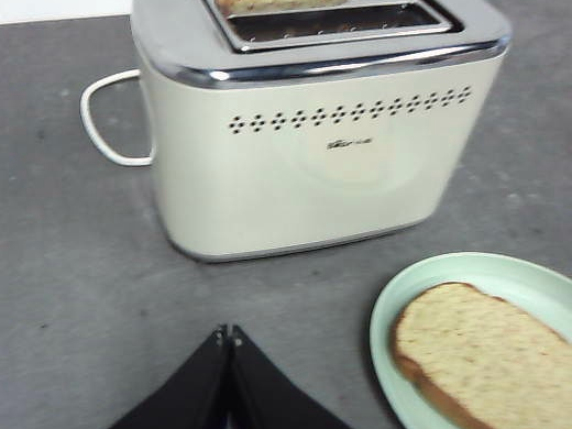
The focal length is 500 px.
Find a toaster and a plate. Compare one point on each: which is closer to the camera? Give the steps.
Toaster: at (311, 128), depth ≈ 32.3 cm
Plate: at (541, 290), depth ≈ 40.2 cm
Compare the depths: 32.3 < 40.2
Answer: toaster
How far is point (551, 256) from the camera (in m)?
0.441
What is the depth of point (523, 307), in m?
0.396
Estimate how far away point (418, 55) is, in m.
0.307
